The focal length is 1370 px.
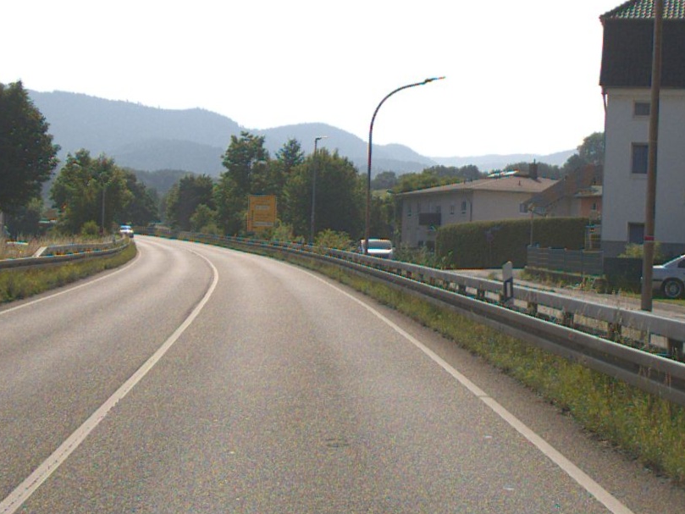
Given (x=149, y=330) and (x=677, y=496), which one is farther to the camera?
(x=149, y=330)

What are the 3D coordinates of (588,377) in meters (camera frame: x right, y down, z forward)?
(2.27, 1.06, 12.65)

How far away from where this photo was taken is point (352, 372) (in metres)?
15.7

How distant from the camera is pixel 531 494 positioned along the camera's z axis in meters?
8.43

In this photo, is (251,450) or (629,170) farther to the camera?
(629,170)

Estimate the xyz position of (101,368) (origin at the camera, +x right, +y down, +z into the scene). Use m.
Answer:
(-2.81, 1.24, 15.95)

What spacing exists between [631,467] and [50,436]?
14.3 feet

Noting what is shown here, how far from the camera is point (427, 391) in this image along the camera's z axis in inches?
547

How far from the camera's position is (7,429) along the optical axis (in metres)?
10.9

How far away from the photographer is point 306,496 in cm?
828

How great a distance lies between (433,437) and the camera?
10536mm

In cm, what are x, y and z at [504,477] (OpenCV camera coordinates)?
(105, 137, 895)

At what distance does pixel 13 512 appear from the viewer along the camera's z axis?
765cm

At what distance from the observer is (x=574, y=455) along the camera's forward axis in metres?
9.87

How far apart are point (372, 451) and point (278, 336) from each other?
11.1 metres

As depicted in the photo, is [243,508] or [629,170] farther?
[629,170]

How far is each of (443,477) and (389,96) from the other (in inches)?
1499

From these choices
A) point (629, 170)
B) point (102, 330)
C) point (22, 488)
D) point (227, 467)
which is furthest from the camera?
point (629, 170)

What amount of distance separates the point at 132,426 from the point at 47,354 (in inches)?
274

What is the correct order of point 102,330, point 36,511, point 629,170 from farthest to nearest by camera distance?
point 629,170, point 102,330, point 36,511

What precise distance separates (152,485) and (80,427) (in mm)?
2579

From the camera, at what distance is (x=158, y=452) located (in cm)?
971

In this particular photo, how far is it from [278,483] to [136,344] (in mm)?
10820
